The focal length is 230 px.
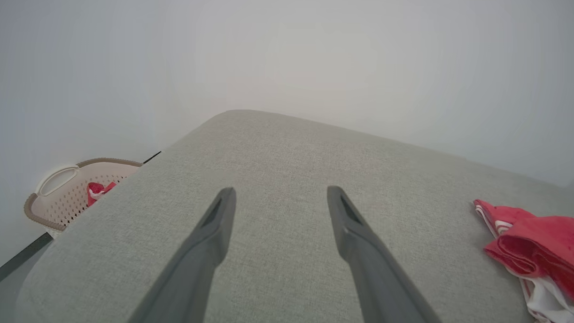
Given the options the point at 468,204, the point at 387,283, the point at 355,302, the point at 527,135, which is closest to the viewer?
the point at 387,283

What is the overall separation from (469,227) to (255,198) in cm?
27.4

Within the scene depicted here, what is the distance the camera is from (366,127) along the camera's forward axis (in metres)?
0.687

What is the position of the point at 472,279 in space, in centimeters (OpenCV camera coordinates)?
(19.4, 12.4, 23.7)

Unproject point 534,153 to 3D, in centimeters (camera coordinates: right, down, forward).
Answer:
(70.0, -2.2, 62.2)

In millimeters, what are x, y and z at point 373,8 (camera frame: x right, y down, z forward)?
(204, -362, 526)

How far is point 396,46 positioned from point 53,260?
0.720 m

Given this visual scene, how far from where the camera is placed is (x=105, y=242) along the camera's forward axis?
9.02 inches

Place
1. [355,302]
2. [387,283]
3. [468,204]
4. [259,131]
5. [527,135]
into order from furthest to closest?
[527,135], [259,131], [468,204], [355,302], [387,283]

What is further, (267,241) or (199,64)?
(199,64)

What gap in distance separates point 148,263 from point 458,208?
0.382m

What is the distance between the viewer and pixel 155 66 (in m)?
0.745

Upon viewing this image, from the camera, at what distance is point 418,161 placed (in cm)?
41.8

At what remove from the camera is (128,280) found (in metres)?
0.204

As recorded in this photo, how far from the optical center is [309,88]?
0.666 m

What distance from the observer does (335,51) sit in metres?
0.600

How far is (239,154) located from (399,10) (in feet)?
1.646

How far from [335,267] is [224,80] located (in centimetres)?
64.8

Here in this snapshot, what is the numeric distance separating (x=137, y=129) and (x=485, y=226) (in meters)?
0.957

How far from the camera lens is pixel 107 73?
0.628m

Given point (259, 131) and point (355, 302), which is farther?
point (259, 131)

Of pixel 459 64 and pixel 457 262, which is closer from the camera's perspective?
pixel 457 262

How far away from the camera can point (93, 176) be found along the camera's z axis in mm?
654
